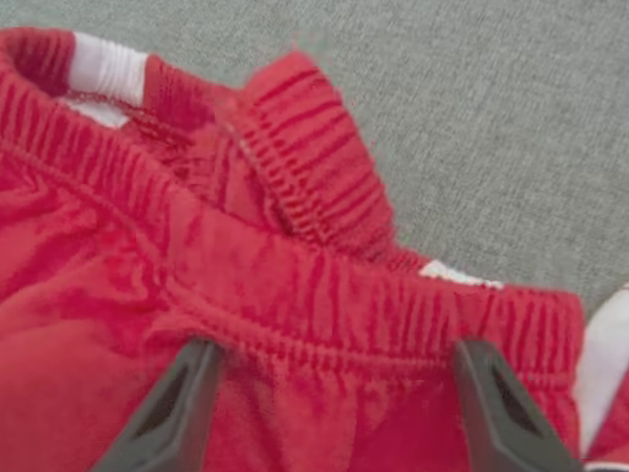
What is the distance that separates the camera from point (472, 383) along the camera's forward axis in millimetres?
88

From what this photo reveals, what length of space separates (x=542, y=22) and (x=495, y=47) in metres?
0.016

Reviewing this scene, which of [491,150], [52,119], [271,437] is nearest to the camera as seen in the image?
[271,437]

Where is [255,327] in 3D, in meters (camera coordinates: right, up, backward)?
(-0.009, -0.015, -0.093)

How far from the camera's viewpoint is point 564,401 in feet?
0.333

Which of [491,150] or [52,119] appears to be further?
[491,150]

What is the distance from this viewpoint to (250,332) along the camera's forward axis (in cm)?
9.3

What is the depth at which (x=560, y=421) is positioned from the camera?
0.326 feet

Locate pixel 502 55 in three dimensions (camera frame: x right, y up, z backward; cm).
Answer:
(5.1, 4.9, -16.6)

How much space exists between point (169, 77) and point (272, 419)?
88 millimetres

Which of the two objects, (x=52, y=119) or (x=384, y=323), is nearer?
(x=384, y=323)

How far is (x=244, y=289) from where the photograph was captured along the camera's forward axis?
95 mm

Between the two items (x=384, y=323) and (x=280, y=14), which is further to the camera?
(x=280, y=14)

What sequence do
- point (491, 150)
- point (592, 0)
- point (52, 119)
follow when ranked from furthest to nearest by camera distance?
1. point (592, 0)
2. point (491, 150)
3. point (52, 119)

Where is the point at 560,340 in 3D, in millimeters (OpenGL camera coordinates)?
(43, -18, -101)

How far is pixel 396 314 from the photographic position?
0.095 metres

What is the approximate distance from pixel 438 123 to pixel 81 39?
0.089 metres

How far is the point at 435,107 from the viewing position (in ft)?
0.524

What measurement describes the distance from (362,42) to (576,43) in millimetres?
59

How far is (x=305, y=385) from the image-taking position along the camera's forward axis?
9.3 centimetres

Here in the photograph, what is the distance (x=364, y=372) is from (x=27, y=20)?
0.179m

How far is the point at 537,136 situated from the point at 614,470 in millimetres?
93

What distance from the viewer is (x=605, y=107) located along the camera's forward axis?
0.155 meters
